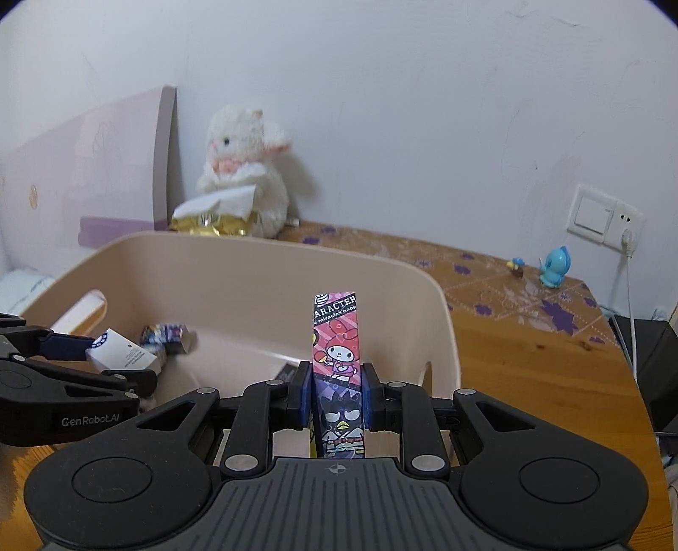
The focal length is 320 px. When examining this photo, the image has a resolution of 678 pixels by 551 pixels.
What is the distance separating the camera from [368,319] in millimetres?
252

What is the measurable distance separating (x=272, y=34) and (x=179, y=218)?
0.36 m

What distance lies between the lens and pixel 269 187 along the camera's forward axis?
46.6 centimetres

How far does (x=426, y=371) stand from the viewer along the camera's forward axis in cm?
19.6

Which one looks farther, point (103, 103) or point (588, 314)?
point (103, 103)

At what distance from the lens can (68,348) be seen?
161mm

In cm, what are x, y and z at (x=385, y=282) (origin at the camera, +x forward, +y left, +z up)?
(23.3, -3.6, 1.1)

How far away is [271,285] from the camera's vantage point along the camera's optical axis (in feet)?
0.85

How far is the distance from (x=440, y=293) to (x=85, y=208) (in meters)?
0.89

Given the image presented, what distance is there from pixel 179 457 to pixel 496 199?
0.54 m

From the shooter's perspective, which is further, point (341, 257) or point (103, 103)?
point (103, 103)

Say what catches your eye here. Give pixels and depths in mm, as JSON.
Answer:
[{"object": "table", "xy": [530, 339], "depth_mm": 339}, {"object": "carton", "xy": [339, 365], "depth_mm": 128}, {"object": "plush", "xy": [242, 169], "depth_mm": 444}]

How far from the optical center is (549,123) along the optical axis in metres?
0.36

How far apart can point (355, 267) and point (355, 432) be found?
0.469 ft

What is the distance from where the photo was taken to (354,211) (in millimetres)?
554

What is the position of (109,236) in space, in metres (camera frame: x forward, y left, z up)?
(0.626, 0.562, 0.153)

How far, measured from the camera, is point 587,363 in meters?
0.30

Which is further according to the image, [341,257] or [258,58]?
[258,58]
